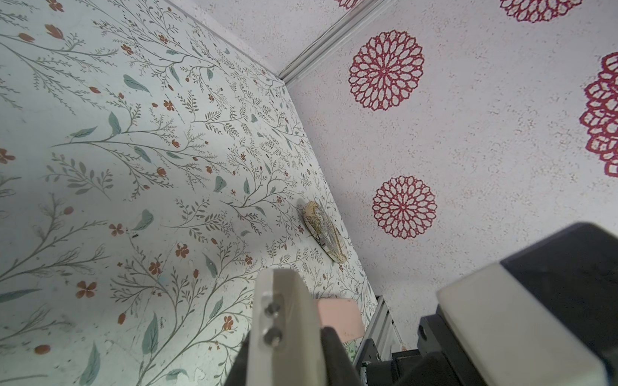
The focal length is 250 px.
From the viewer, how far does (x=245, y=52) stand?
661 millimetres

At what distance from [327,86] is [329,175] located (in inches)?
10.70

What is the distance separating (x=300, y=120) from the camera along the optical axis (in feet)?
2.85

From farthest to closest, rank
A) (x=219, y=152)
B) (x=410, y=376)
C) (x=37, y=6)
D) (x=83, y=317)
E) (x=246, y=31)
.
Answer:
(x=246, y=31) → (x=219, y=152) → (x=37, y=6) → (x=83, y=317) → (x=410, y=376)

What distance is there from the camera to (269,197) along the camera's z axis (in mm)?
468

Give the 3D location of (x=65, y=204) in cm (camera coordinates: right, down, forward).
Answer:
(-20.9, 0.9, 20.1)

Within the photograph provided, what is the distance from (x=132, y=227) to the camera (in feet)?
0.79

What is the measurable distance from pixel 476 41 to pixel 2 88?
86.1 cm

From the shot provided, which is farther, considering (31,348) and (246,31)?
(246,31)

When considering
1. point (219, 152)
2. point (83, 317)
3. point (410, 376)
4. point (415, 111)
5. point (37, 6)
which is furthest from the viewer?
point (415, 111)

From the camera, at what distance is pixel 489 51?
64.8 cm

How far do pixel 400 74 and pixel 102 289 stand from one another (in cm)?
79.2

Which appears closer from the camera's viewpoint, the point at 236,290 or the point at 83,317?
the point at 83,317

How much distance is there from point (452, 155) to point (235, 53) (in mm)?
607

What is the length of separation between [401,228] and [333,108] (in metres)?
0.41

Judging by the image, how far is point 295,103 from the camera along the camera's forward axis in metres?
0.88

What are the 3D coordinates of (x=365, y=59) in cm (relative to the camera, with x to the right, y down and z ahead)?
(16.7, -37.8, 77.5)

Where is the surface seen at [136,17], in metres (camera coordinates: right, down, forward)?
(-0.263, -0.250, 0.369)

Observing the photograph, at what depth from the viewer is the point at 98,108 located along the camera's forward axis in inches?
10.22

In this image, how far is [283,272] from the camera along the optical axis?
0.09 m

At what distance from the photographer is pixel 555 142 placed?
0.60 meters

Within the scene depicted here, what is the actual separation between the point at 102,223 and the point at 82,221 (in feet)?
0.05

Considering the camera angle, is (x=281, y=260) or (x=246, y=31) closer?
(x=281, y=260)
